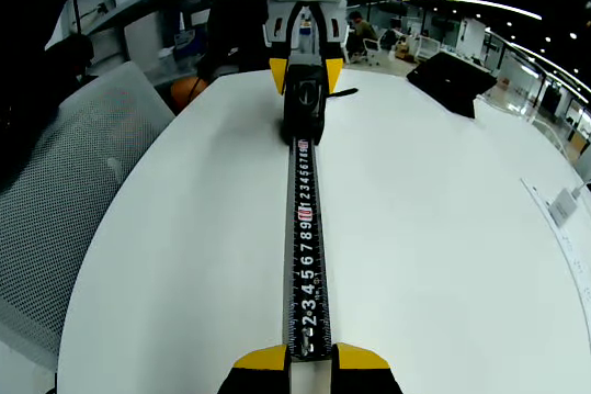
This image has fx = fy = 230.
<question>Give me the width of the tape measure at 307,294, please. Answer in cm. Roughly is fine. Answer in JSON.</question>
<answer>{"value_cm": 2}</answer>
